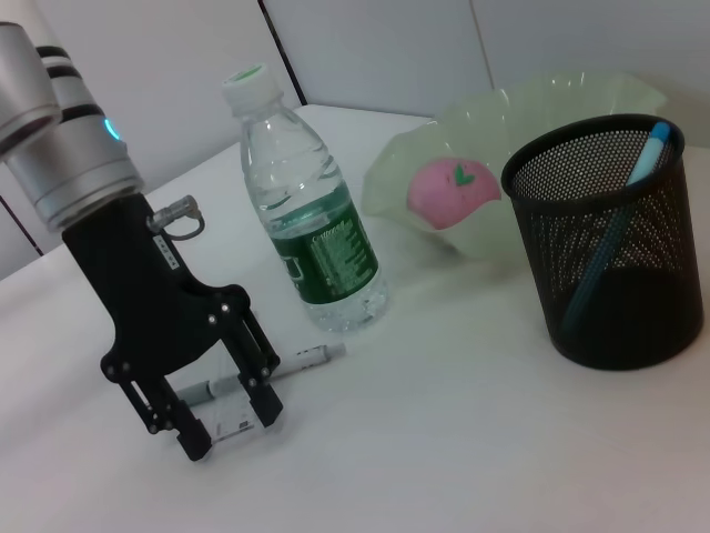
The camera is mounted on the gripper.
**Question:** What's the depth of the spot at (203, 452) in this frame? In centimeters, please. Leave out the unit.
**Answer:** 40

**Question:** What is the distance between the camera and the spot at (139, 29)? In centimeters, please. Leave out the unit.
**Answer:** 84

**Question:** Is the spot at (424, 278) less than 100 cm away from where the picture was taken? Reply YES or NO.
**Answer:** YES

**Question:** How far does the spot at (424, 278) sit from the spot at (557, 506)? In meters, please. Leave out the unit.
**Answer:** 0.22

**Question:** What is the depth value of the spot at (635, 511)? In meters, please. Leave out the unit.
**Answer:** 0.28

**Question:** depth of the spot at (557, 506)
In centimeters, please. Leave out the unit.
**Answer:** 30

